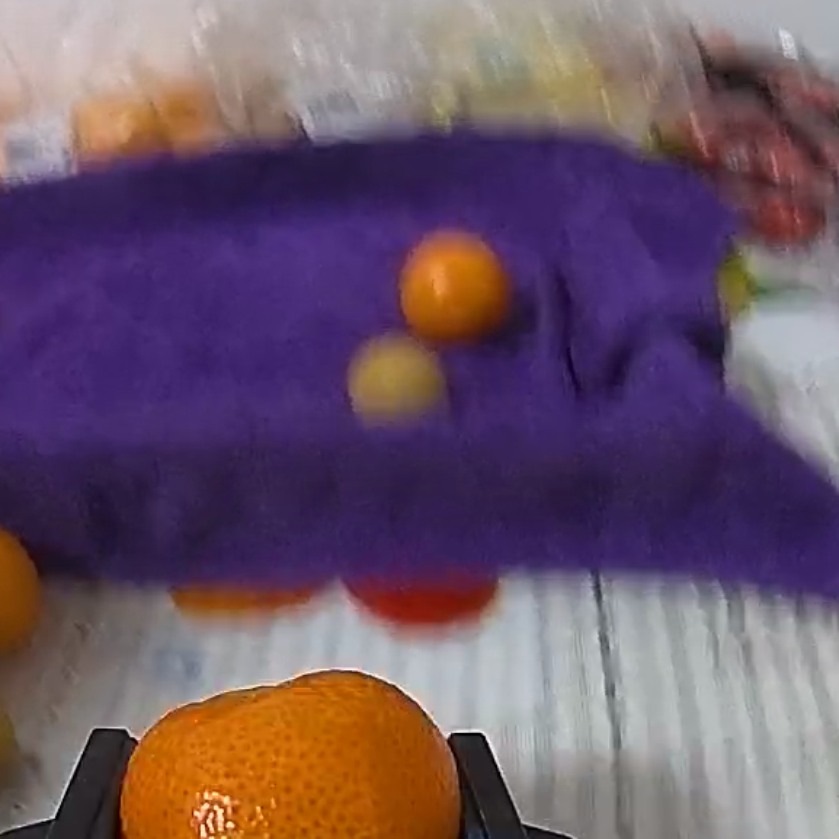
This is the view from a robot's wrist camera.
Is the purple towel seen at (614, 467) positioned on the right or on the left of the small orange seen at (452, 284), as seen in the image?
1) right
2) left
1
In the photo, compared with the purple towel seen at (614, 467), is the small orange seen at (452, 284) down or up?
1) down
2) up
2
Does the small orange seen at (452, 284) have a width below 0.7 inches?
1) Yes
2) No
2
